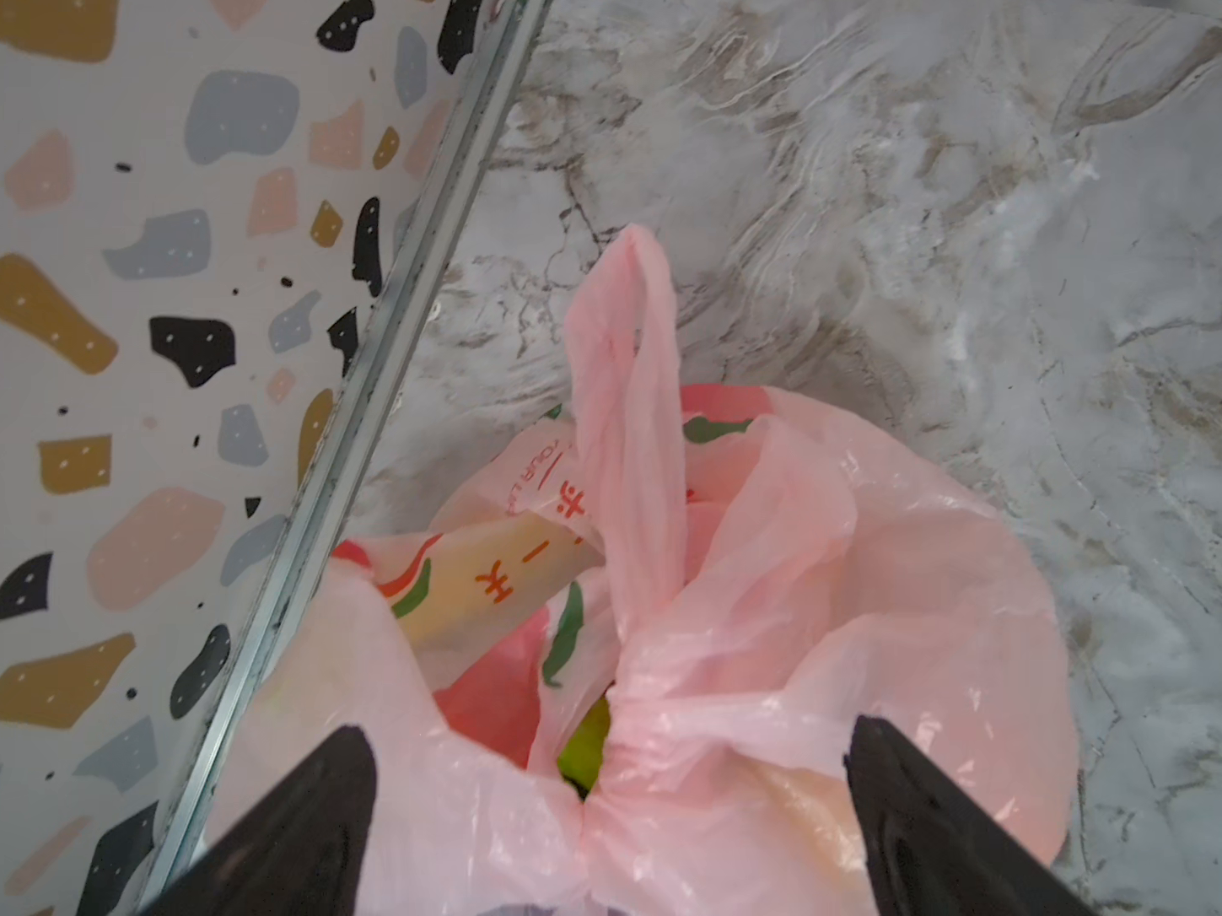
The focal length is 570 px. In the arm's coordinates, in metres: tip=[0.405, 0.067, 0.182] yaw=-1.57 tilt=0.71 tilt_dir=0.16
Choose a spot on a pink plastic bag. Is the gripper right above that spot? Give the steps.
Pink plastic bag: at (734, 618)
Going straight down, the gripper lands at: (642, 690)
Offset right in the image ≈ 0.024 m
Offset up in the image ≈ 0.017 m
Image right, in the arm's axes = (cos(yaw), sin(yaw)) = (cos(-1.57), sin(-1.57)) = (0.001, -1.000)
Image up, in the arm's axes = (-sin(yaw), cos(yaw)) = (1.000, 0.001)
Move = offset right * image right + offset up * image up = 0.024 * (0.001, -1.000) + 0.017 * (1.000, 0.001) = (0.017, -0.024) m
New position = tip + move = (0.405, 0.067) + (0.017, -0.024) = (0.422, 0.043) m
Length of the move = sqrt(0.017^2 + (-0.024)^2) = 0.029 m
Lined up (within 0.02 m)? 0.029 >= 0.02, so no
